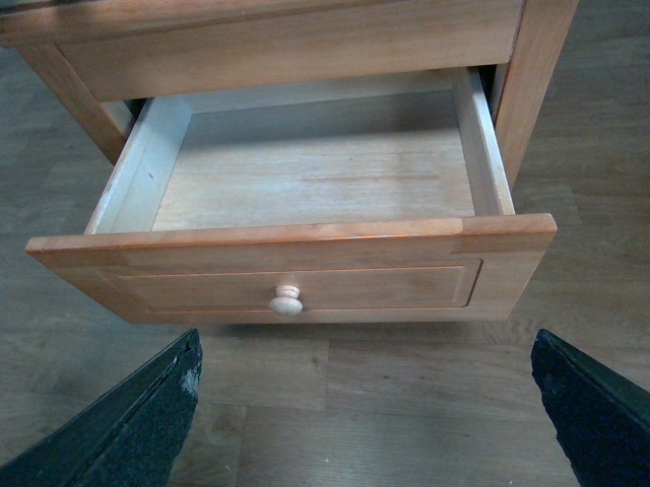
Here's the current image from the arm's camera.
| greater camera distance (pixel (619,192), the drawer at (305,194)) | pixel (619,192) |
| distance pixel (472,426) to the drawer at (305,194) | 39.6 cm |
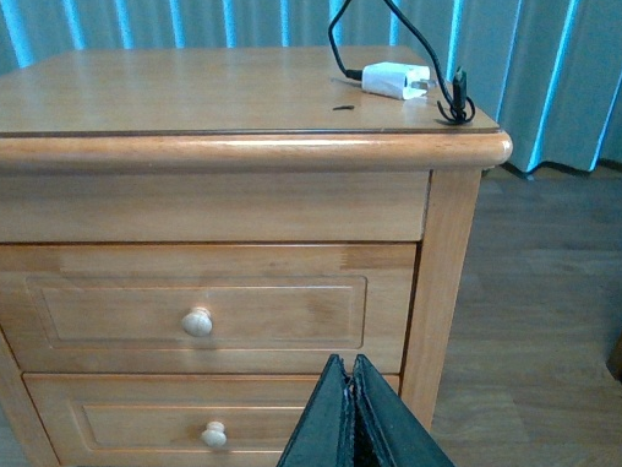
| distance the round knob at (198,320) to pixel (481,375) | 57.0 cm |
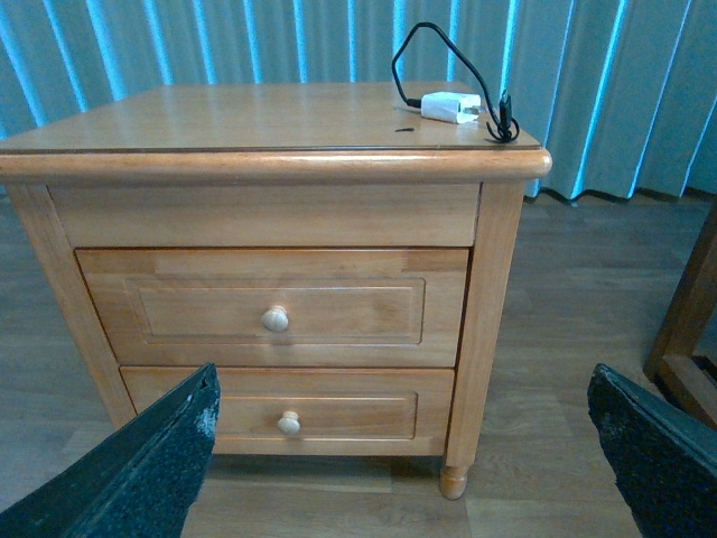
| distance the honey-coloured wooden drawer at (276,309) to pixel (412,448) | 26.8 cm |
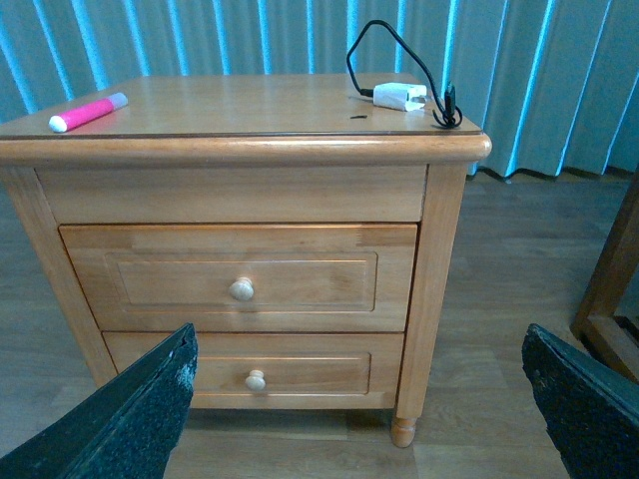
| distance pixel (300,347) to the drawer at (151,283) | 19.3 cm |
